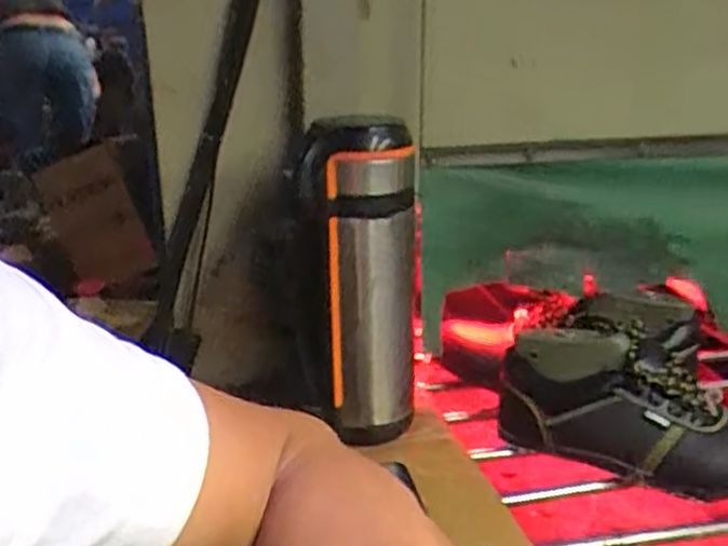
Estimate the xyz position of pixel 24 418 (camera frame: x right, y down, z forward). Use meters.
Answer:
(-0.108, 0.046, 0.246)

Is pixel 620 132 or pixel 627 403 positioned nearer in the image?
pixel 627 403

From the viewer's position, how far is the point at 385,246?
628 millimetres

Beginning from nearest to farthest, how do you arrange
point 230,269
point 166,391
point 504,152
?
point 166,391 → point 230,269 → point 504,152

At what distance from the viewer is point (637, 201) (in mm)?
841

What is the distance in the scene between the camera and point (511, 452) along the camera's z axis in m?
0.728

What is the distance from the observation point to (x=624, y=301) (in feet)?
2.614

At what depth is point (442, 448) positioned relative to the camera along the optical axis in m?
0.662

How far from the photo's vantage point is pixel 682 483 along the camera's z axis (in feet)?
2.131

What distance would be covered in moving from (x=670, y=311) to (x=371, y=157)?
0.410 m

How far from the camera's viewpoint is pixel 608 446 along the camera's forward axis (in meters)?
0.681

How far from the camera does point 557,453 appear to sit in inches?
27.84

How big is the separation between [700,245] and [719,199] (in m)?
0.063

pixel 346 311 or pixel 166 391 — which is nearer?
pixel 166 391

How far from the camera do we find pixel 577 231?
845mm

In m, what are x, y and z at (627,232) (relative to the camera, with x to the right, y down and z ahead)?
(0.294, -0.045, 0.864)

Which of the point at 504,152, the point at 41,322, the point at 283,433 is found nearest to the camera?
the point at 41,322

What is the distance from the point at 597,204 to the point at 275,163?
0.371 m

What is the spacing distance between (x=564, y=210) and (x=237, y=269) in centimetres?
35.6

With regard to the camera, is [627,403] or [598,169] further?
[598,169]

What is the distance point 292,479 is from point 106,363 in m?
0.089

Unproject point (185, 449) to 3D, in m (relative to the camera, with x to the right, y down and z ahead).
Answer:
(-0.066, 0.065, 0.283)

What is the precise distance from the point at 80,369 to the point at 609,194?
2.219 ft
